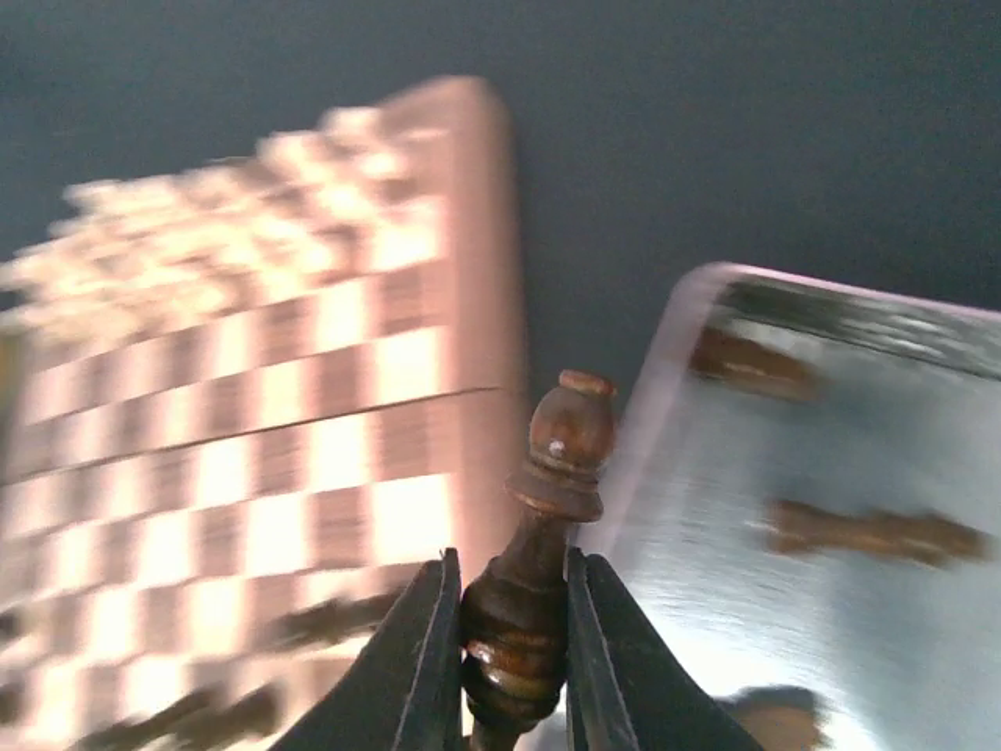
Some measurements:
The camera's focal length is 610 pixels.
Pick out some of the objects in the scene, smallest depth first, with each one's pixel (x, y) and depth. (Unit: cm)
- clear plastic tray: [904, 418]; 18.5 cm
- wooden chessboard: [172, 493]; 26.9 cm

